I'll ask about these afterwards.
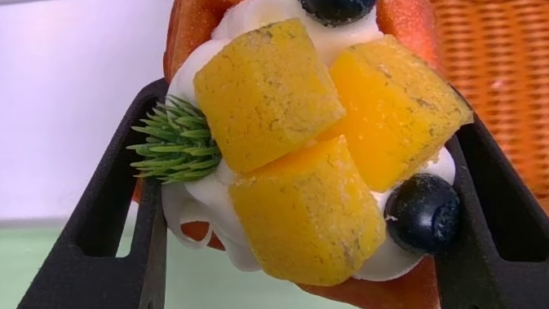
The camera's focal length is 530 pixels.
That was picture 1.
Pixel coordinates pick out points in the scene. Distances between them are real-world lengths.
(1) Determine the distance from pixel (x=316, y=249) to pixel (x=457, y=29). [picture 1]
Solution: 27.7cm or so.
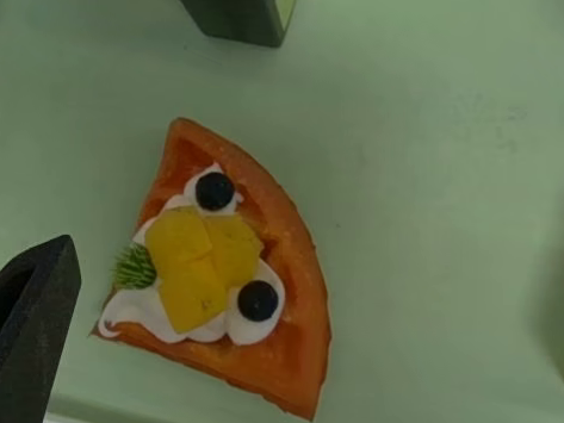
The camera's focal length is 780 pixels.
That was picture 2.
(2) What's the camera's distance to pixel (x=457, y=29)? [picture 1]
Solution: Looks like 32.7cm.
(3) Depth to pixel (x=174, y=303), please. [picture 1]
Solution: It's 32.3cm away.
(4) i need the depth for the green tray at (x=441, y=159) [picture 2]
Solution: Estimated at 29.4cm.
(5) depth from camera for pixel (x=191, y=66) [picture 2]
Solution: The depth is 30.9cm.
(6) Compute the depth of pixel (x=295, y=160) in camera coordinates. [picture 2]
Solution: It's about 30.0cm away.
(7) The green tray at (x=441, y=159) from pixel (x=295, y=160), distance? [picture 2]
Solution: It's about 5.5cm.
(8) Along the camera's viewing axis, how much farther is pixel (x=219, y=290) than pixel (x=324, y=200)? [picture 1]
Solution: It's 23.5cm farther away.
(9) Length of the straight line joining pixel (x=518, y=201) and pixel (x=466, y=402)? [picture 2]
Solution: Approximately 7.7cm.
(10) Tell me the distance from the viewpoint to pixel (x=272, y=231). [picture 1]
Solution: Maybe 9.1cm.
